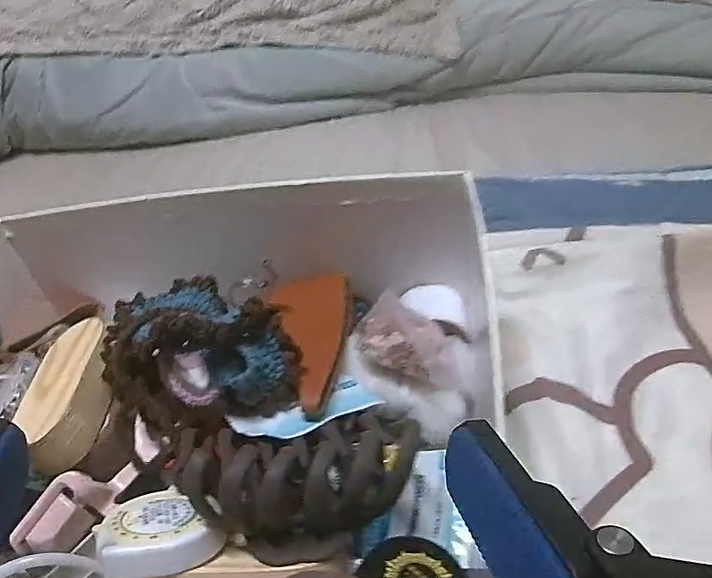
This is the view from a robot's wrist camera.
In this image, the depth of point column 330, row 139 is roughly 22.4 inches.
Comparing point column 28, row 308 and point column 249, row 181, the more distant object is point column 249, row 181.
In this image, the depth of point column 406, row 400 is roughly 10.2 inches.
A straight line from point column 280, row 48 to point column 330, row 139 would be 5.1 inches long.
